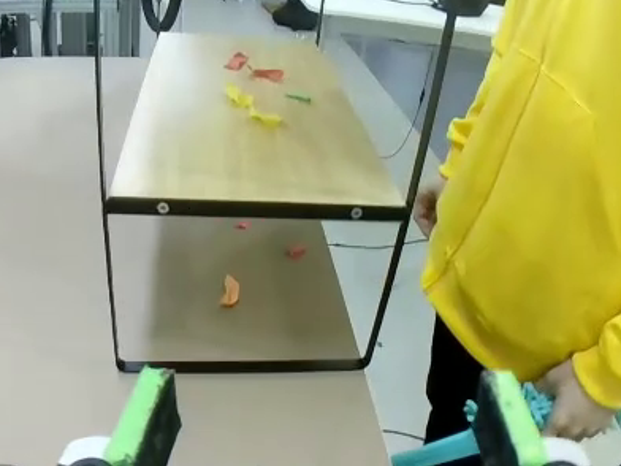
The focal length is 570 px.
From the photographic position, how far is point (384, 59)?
11.545 ft

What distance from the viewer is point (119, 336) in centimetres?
46.3

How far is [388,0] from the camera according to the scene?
6.528 ft

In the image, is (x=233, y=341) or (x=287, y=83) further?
(x=287, y=83)

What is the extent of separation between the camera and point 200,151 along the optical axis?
16.12 inches

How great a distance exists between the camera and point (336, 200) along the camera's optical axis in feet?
1.239

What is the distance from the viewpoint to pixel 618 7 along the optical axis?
0.435m

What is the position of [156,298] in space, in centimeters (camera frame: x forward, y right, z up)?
(51.1, -14.2, -6.1)

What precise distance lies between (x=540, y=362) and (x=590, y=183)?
0.218 m

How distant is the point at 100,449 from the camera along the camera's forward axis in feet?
0.338

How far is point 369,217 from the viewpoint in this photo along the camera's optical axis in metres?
0.383

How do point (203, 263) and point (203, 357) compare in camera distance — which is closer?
point (203, 357)

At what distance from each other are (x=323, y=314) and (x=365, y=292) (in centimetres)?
137.1

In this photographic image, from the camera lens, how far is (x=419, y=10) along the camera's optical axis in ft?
6.250

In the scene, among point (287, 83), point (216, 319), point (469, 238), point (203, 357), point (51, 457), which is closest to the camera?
point (51, 457)

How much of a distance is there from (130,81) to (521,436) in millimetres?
978

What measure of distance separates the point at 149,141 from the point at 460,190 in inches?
15.49

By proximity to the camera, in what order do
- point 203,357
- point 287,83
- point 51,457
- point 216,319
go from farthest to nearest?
point 287,83, point 216,319, point 203,357, point 51,457

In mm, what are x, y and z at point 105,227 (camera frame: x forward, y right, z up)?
(360, -135, 3)

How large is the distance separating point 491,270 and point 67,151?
56.1cm

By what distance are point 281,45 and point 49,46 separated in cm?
193.3

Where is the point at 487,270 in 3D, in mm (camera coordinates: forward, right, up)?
(631, 201, -43)

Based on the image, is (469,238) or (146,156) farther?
(469,238)
